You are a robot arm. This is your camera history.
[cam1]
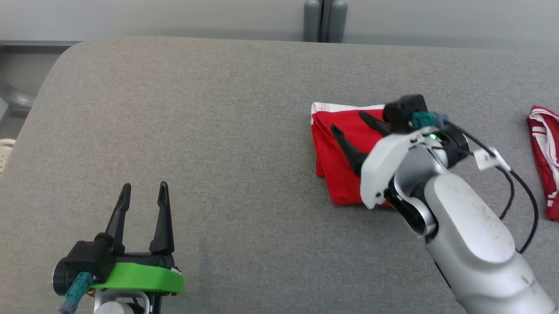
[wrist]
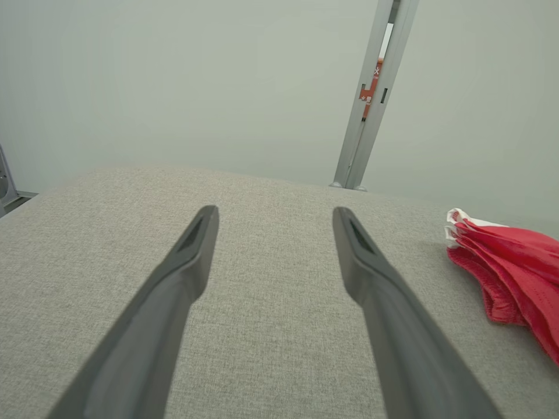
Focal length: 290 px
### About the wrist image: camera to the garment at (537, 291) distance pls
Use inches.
I'd estimate 9.4 inches.

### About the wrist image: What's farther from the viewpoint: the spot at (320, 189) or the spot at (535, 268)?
The spot at (320, 189), it's more distant.

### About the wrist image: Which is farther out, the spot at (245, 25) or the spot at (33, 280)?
The spot at (245, 25) is the more distant one.

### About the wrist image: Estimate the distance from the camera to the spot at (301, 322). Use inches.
Its depth is about 9.3 inches.

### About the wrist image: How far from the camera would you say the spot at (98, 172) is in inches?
Somewhere near 16.8 inches.

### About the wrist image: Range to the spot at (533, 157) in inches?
The camera is 29.7 inches from the spot at (533, 157).

